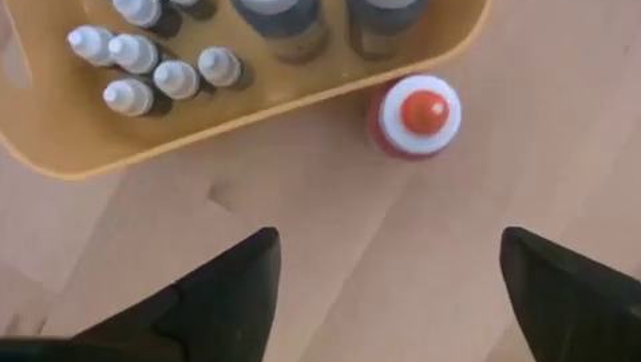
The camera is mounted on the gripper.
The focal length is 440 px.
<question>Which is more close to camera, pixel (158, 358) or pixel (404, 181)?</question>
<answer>pixel (158, 358)</answer>
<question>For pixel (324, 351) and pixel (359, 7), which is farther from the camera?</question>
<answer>pixel (324, 351)</answer>
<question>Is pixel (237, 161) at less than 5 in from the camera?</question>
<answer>No.</answer>
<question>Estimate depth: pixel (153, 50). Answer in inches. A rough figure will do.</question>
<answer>8</answer>
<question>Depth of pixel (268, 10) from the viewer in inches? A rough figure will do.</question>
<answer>6</answer>
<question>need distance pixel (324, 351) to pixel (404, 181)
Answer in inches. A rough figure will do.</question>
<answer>4</answer>
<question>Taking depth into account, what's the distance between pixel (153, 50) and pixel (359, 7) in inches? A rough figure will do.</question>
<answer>4</answer>
